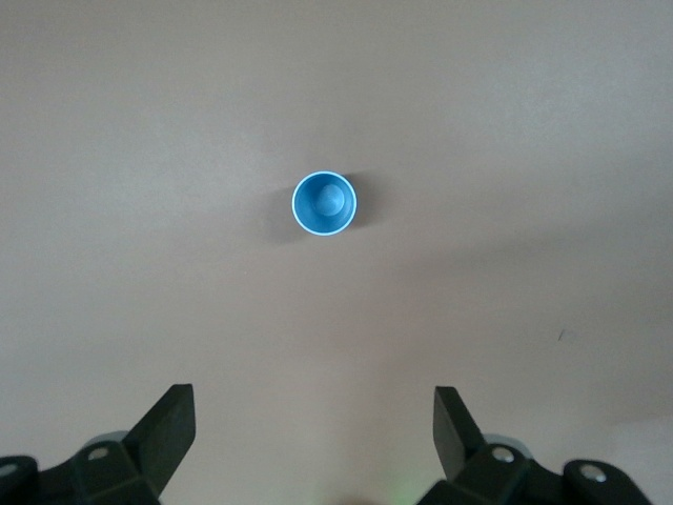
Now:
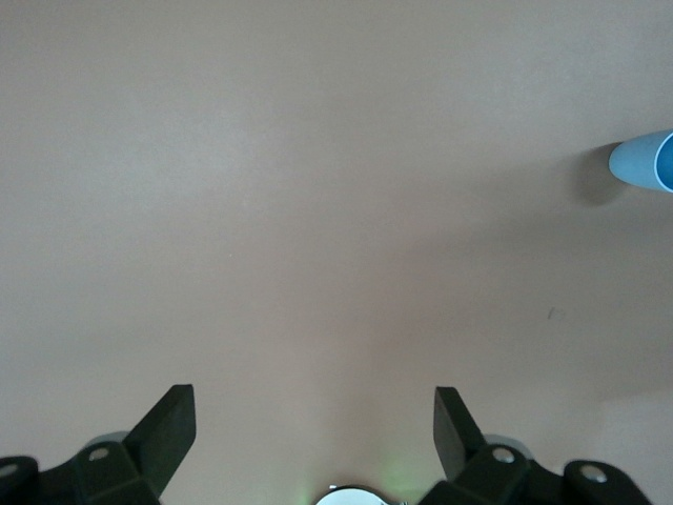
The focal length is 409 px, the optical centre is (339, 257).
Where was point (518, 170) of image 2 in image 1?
[529, 194]
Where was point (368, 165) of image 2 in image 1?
[382, 187]
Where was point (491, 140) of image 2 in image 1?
[502, 164]
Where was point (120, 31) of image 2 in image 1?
[147, 55]
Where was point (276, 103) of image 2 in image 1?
[294, 126]
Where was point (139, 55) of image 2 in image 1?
[164, 78]
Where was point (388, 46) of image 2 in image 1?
[403, 73]
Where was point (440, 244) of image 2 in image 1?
[451, 265]
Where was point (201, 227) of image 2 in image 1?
[217, 244]
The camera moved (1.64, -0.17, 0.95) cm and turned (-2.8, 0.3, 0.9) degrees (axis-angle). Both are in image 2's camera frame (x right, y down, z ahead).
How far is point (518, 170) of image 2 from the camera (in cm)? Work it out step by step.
Match in image 1: (529, 194)
Lens distortion: small
Corrected for the turn = (529, 194) rotated by (2.8, -0.3, -0.9) degrees = (527, 171)
Disparity in x = 527 − 518 = 9 px, too small to triangulate
Estimated depth ≈ 57.9 cm
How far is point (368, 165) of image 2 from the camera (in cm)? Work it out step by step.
Match in image 1: (382, 187)
Lens distortion: small
Corrected for the turn = (382, 187) rotated by (2.8, -0.3, -0.9) degrees = (379, 166)
Disparity in x = 379 − 368 = 11 px
Pixels from centre = 379 − 339 = 40 px
Depth = (focal length × move right − pixels from centre × move ahead) ÷ disparity = (409 × 1.64 − 40 × 0.95) ÷ 11 = (670.76 − 38) ÷ 11 = 632.76 ÷ 11 = 57.5 cm
